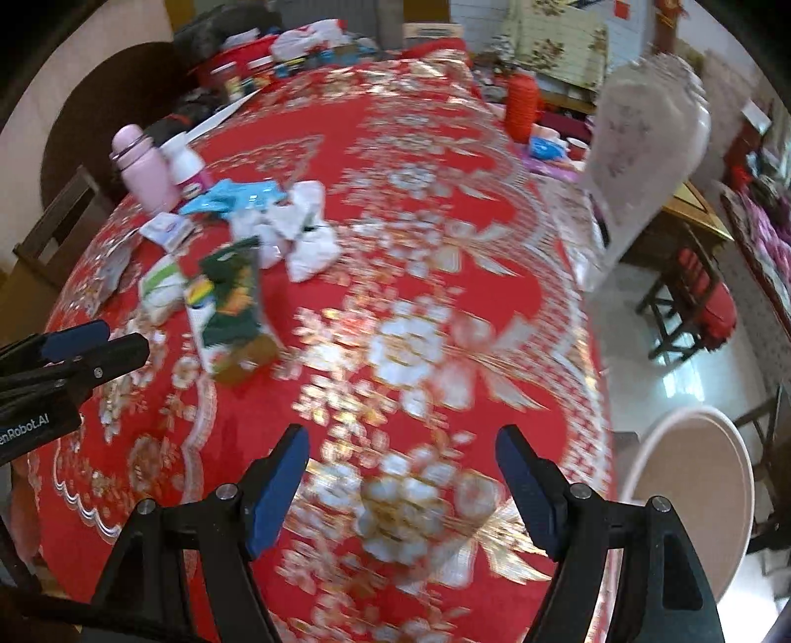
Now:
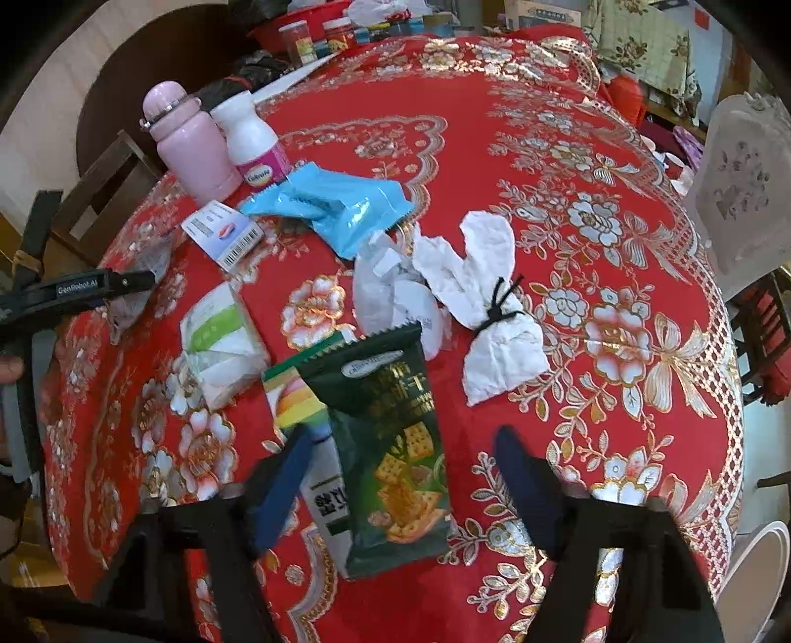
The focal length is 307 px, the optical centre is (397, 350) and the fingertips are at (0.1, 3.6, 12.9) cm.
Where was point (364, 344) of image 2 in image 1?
[229, 247]
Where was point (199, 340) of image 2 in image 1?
[150, 284]
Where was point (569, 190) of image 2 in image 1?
[398, 164]
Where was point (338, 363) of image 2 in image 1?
[216, 256]
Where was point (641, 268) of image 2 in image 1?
[445, 197]
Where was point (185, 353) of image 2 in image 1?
[140, 301]
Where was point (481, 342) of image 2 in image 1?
[296, 244]
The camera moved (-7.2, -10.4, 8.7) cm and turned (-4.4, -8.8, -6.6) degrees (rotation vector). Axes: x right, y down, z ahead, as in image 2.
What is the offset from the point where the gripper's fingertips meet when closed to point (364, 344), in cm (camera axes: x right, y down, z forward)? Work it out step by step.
In image 1: (229, 247)
Lens distortion: too large to triangulate
Estimated depth ≈ 11.9 cm
Right of the camera = (x - centre x) * depth / focal length = (364 - 397) * 11.9 / 307 = -1.3 cm
Down from the camera = (y - centre y) * depth / focal length = (344 - 350) * 11.9 / 307 = -0.2 cm
Offset = (right, down, depth) - fingertips = (-1.3, -0.2, 11.9) - (0.1, 3.6, 12.9) = (-1.4, -3.8, -1.0) cm
If I closed now, would that point be between the fingertips? no
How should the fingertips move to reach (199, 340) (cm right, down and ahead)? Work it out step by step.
In image 1: (150, 284)
Lens distortion: too large to triangulate
Estimated depth ≈ 16.9 cm
Right of the camera ≈ -12.8 cm
Down from the camera ≈ -0.7 cm
Offset = (right, down, depth) - fingertips = (-12.8, -0.7, 16.9) - (0.1, 3.6, 12.9) = (-12.9, -4.3, 4.0) cm
If I closed now, would that point be between the fingertips? no
